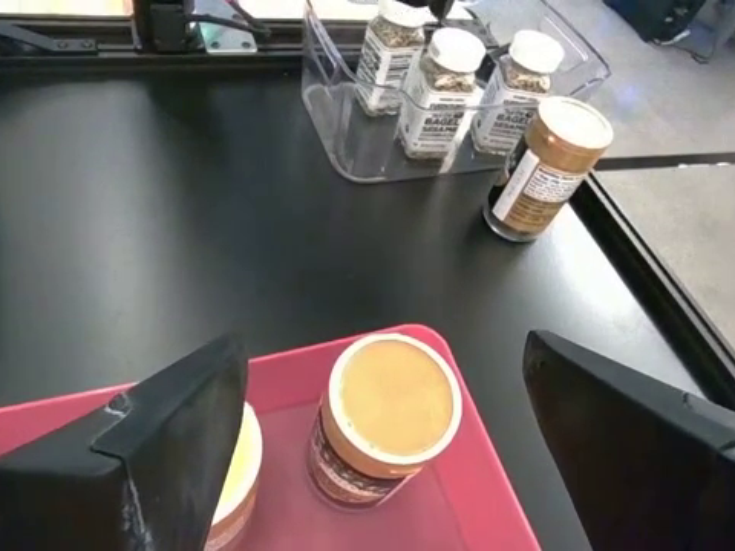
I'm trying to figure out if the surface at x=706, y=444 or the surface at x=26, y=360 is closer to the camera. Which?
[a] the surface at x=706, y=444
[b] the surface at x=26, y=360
a
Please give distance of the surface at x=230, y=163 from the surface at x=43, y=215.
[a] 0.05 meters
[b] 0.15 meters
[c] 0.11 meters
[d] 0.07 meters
b
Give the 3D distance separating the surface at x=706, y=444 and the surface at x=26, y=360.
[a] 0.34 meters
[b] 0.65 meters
a
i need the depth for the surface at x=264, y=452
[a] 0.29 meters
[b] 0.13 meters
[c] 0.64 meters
a
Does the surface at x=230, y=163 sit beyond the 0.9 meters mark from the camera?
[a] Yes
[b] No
b
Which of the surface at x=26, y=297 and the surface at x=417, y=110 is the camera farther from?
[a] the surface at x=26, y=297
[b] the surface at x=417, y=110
b
